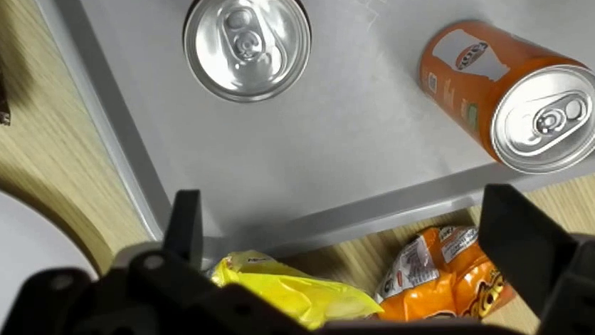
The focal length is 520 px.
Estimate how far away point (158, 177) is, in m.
0.363
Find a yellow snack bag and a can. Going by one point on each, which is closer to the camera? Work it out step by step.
Yellow snack bag: at (313, 299), depth ≈ 32.0 cm
Can: at (528, 100), depth ≈ 23.4 cm
Compare the depths: 23.4 < 32.0
Answer: can
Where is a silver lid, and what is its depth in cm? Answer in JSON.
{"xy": [554, 112], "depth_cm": 23.6}
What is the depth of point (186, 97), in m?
0.340
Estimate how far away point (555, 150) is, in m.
0.243
